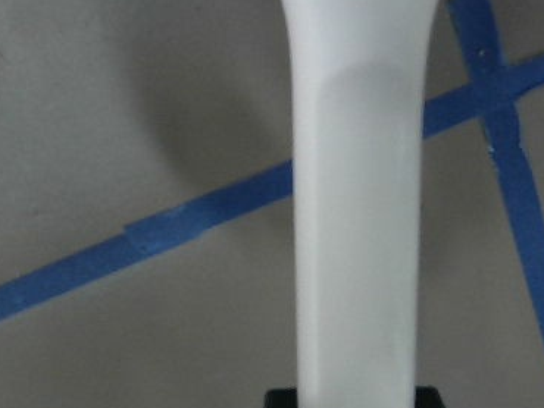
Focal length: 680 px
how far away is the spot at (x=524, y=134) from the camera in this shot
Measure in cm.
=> about 18.2 cm
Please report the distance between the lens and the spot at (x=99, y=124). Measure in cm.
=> about 16.6 cm
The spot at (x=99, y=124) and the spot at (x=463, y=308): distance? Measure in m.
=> about 0.121 m
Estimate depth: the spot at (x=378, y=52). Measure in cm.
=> about 11.2 cm
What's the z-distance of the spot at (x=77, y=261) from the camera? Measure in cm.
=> about 18.4 cm
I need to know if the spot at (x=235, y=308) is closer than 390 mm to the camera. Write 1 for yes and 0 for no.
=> 1
